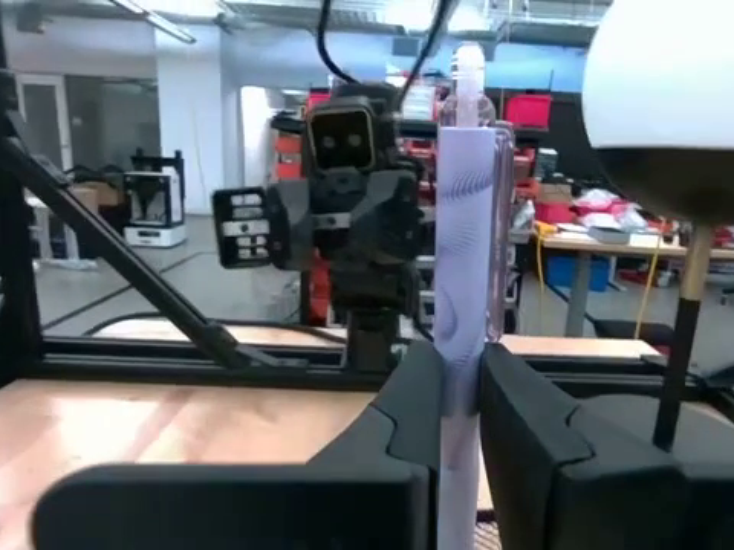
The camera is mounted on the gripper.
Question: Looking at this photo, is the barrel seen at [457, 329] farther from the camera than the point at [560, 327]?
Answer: no

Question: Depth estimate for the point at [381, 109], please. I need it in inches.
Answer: approximately 13.7 in

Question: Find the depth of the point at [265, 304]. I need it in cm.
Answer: approximately 317.4 cm

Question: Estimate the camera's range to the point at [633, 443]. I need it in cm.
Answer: approximately 6.1 cm

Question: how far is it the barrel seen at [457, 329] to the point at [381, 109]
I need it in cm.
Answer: approximately 28.5 cm

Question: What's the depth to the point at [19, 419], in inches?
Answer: approximately 17.7 in

